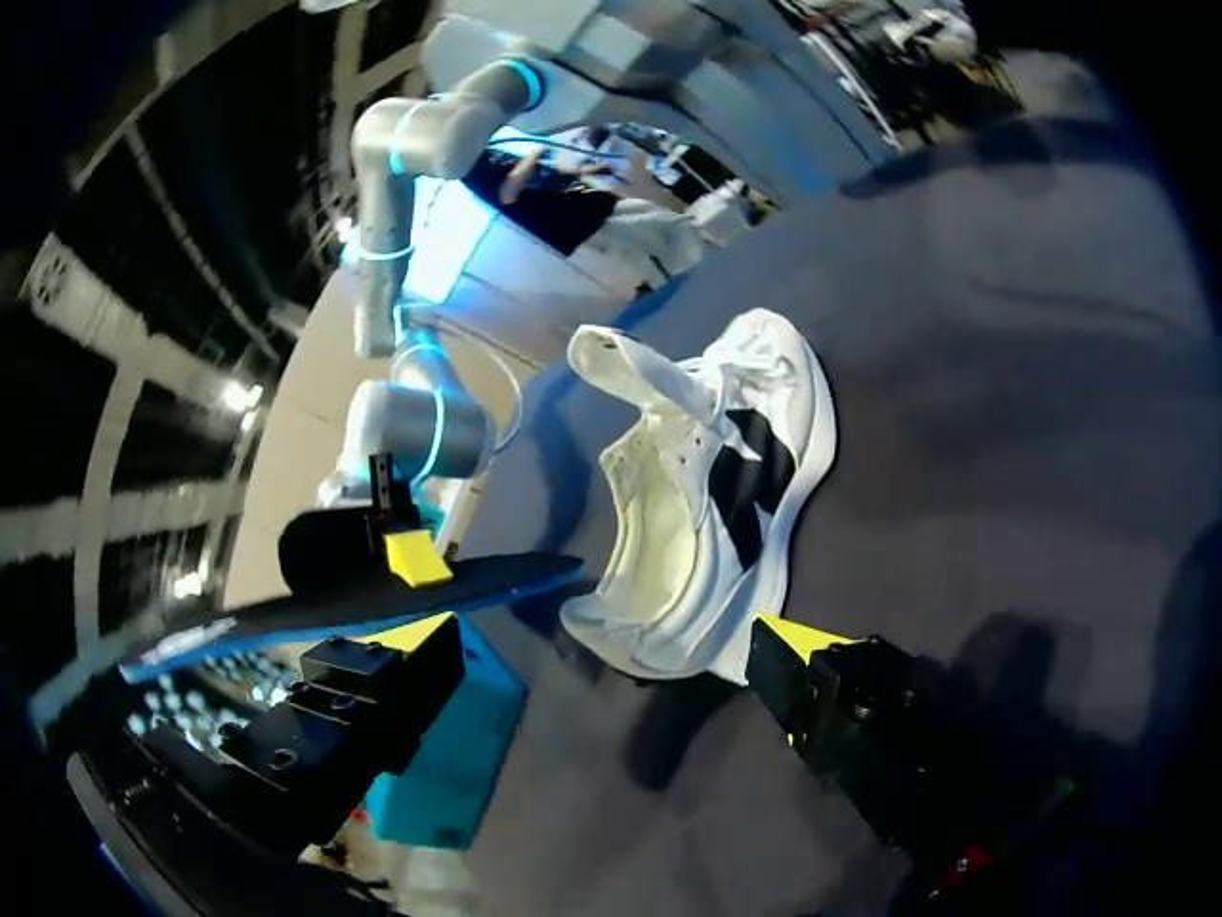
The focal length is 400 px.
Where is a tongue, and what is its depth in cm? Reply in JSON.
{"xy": [676, 390], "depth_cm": 21.2}
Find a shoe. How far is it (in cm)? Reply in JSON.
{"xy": [728, 449], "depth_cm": 22.7}
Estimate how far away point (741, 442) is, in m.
0.23
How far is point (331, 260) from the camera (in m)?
4.66
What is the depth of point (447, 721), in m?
0.38
